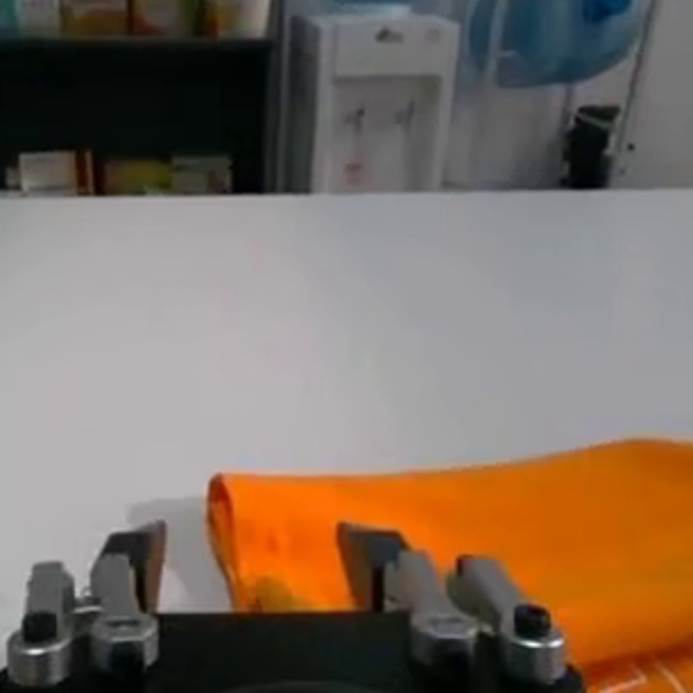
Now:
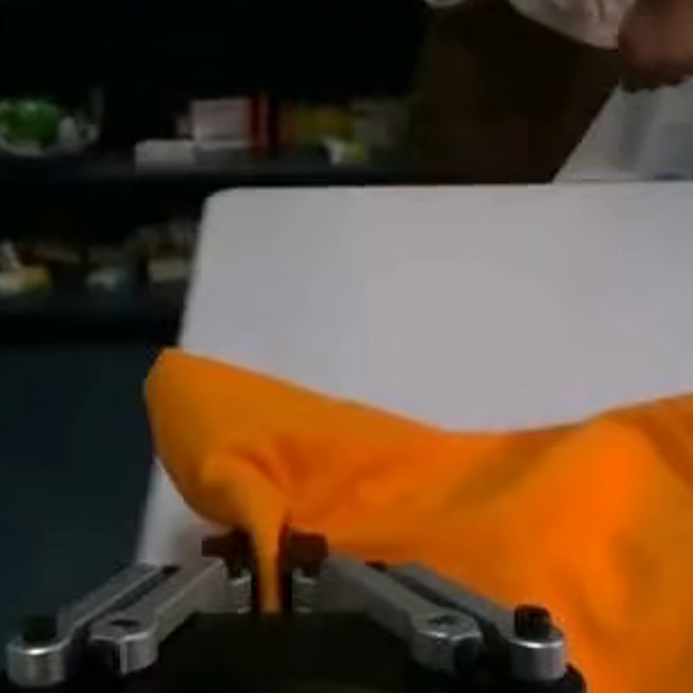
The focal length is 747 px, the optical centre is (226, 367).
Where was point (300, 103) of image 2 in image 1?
[123, 157]
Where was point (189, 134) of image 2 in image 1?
[17, 185]
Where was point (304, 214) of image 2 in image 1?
[5, 218]
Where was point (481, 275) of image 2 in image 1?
[131, 260]
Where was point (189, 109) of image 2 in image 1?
[17, 161]
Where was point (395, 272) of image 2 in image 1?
[57, 260]
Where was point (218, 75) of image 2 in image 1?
[46, 131]
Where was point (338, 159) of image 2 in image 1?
hidden
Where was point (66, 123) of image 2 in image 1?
out of view
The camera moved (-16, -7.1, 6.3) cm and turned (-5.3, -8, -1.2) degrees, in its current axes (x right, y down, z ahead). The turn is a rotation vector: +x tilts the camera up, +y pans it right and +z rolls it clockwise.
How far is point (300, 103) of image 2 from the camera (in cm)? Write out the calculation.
Same point in image 1: (123, 157)
Lens distortion: small
Corrected for the turn = (123, 157) rotated by (5.3, 8, 1.2) degrees = (232, 81)
Disparity in x = 232 − 300 = -68 px
Pixels from centre = 232 − 226 = 6 px
Depth = (focal length × move right − pixels from centre × move ahead) ÷ disparity = (747 × (-16) − 6 × 6.3) ÷ (-68) = (-11952 − 37.8) ÷ (-68) = -11989.8 ÷ (-68) = 176.3 cm
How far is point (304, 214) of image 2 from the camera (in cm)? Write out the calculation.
Same point in image 1: (5, 218)
Lens distortion: small
Corrected for the turn = (5, 218) rotated by (5.3, 8, 1.2) degrees = (115, 147)
Disparity in x = 115 − 304 = -189 px
Pixels from centre = 115 − 226 = -111 px
Depth = (focal length × move right − pixels from centre × move ahead) ÷ disparity = (747 × (-16) − (-111) × 6.3) ÷ (-189) = (-11952 − (-699.3)) ÷ (-189) = -11252.7 ÷ (-189) = 59.5 cm
